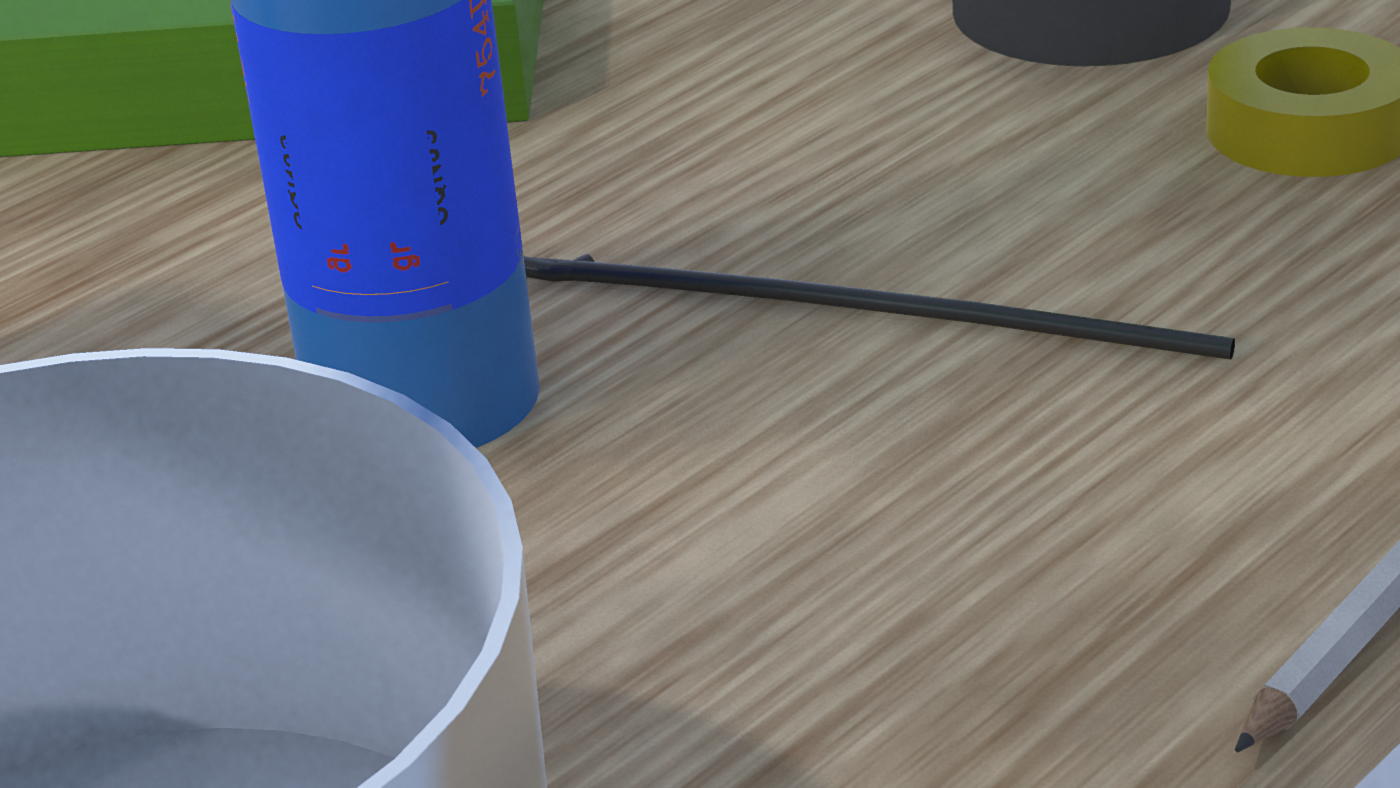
Pixel (494, 403) or pixel (327, 678): which one is nearer the camera?
pixel (327, 678)
Say the depth of pixel (79, 754).
It's roughly 56.6 cm from the lens.
I'd like the distance from the camera to pixel (1296, 39).
It's 78.1 cm away.
From where this photo was taken, how far away is pixel (513, 207)?
Looks like 65.1 cm.
Depth of pixel (267, 276) from the viewer?
Depth: 74.6 cm.
